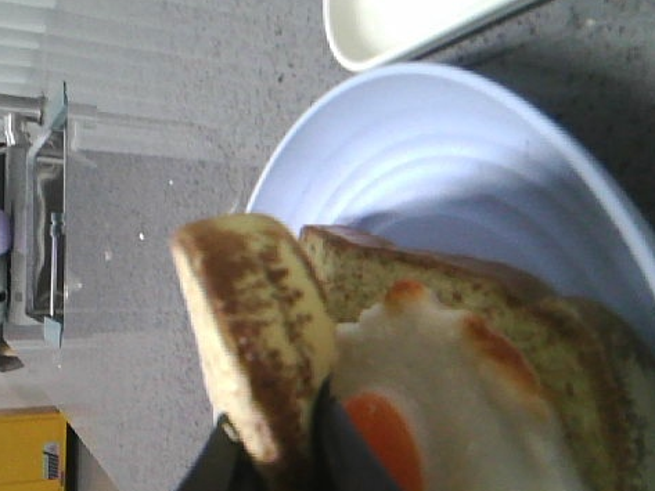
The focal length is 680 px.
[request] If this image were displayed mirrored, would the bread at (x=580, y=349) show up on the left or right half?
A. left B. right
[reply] A
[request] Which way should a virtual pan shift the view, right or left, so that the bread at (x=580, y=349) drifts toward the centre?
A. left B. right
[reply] B
